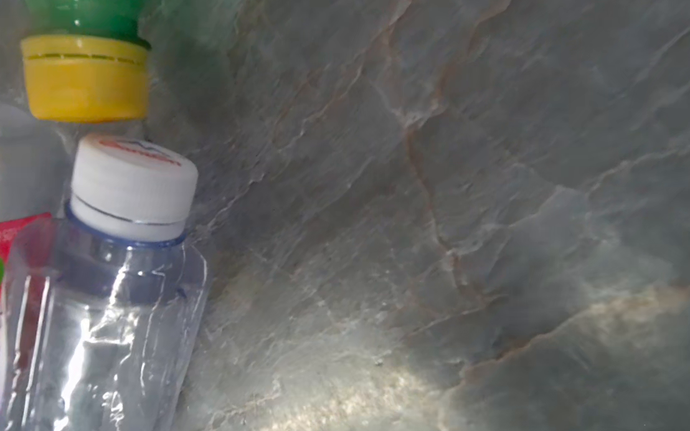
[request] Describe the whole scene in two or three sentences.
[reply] A clear plastic bottle with a white cap is at the left, near a yellow cap on something green. A bit of something red shows at the left edge. The rest of the view is a grey marbled surface with brownish veins and a bright patch of reflected light.
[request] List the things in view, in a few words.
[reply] Two capped bottles, something red, marbled surface
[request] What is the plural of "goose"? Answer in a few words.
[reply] The plural is "geese"
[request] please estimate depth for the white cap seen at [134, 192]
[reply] Depth: 93 mm.
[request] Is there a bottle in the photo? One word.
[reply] Yes
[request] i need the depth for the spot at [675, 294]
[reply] Roughly 115 mm.
